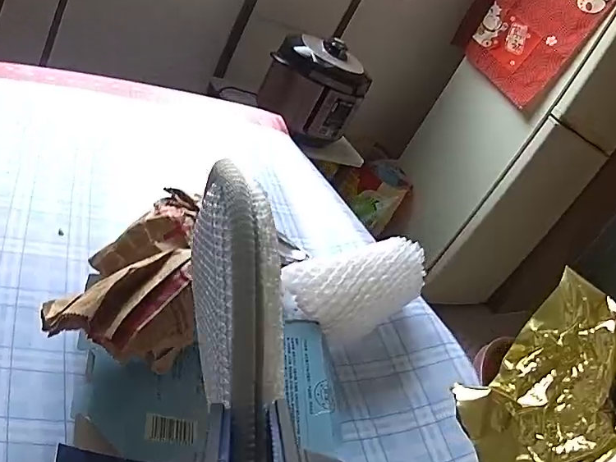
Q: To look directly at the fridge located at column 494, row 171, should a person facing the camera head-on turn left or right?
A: Left
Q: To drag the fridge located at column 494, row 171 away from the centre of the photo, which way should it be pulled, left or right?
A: Right
